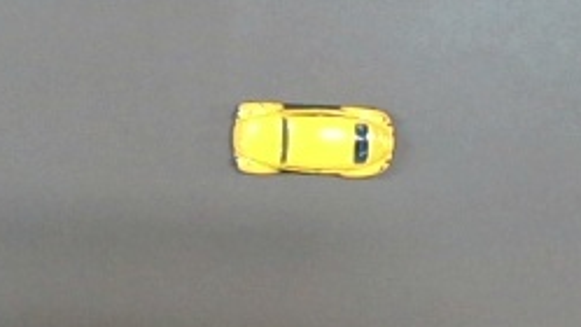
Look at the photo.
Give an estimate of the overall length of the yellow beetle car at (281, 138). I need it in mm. Approximately 104 mm.
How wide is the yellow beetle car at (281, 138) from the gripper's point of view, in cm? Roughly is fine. It's about 4 cm across.
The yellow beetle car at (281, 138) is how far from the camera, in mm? Around 585 mm.
